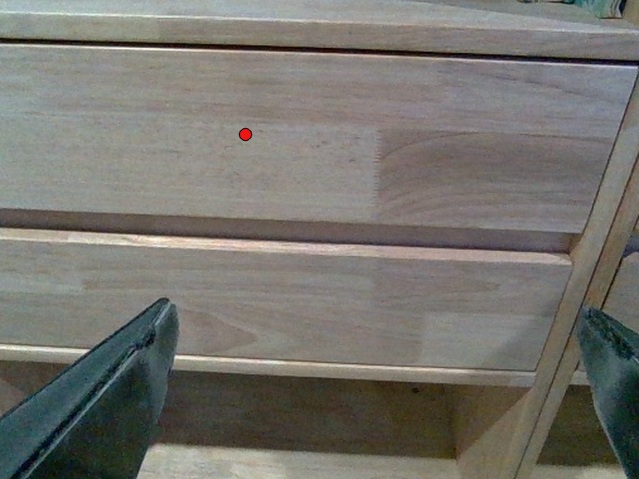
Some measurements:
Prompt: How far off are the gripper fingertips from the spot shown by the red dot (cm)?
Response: Close to 28.1 centimetres.

